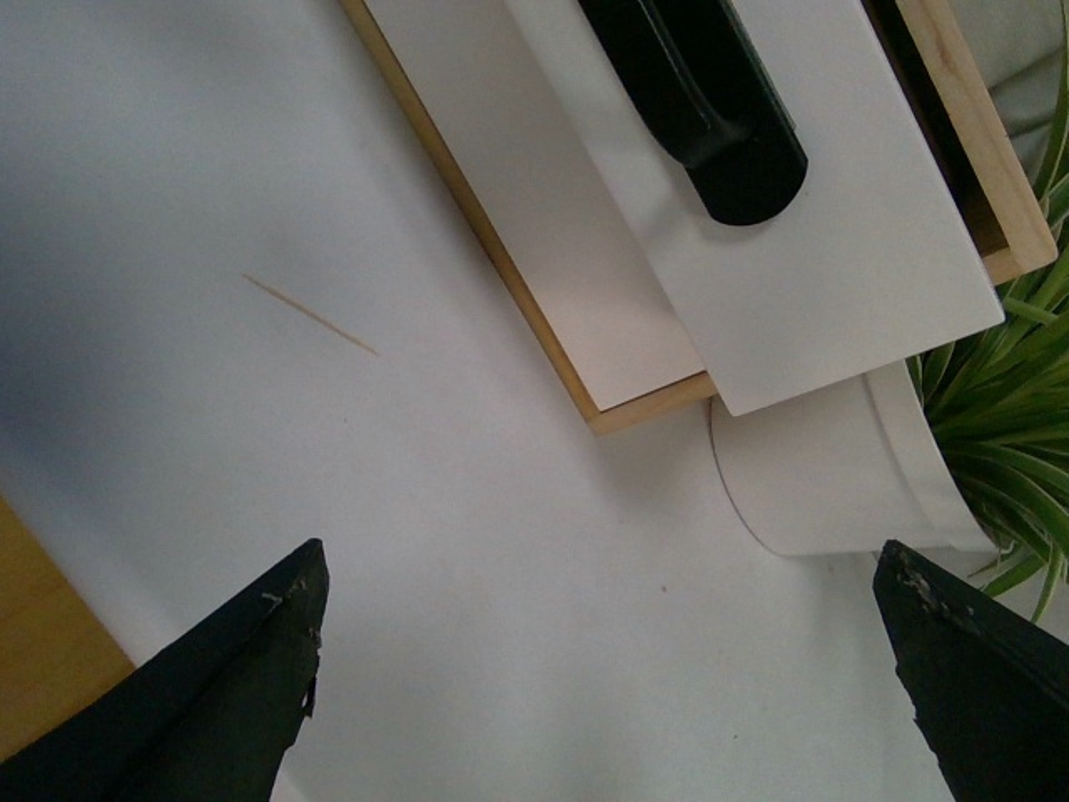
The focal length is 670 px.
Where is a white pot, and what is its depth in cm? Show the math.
Position in the image: (835, 470)
Edges: (732, 499), (940, 457)
Size in the image = sqrt((940 - 732)**2 + (499 - 457)**2) = 212 px
Actual size ~ 13.0 cm
Distance = focal length * actual size / size in the image = 670 * 13.0 / 212 = 41.1 cm
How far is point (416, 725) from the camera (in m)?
0.229
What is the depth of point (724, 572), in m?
0.410
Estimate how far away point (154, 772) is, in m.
0.061
